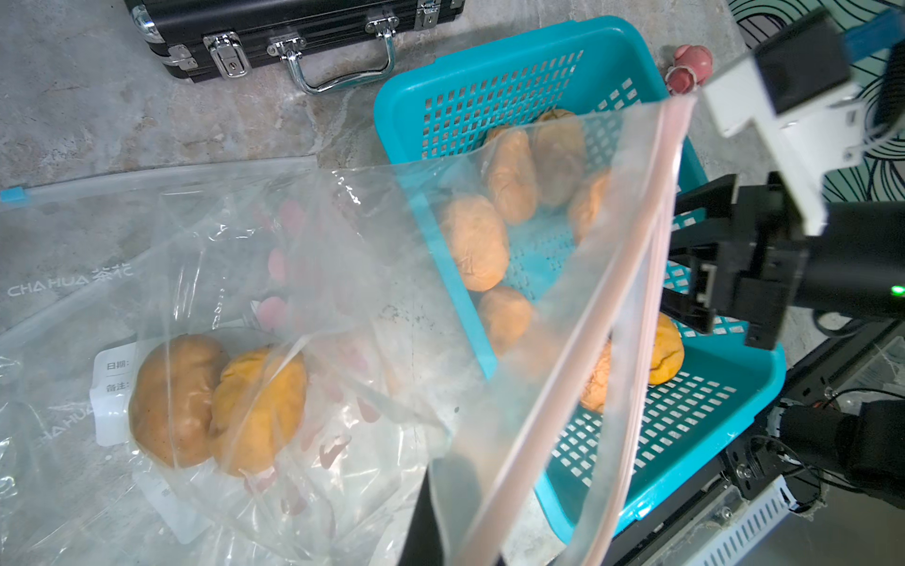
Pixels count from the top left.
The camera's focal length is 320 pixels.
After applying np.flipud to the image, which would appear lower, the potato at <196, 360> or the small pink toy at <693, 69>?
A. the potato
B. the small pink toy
B
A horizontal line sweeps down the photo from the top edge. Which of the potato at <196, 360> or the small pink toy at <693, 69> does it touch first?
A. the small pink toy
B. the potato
A
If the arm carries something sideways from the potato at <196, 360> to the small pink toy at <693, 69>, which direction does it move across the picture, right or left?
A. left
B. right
B
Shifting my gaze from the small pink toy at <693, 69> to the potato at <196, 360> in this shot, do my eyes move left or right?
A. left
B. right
A
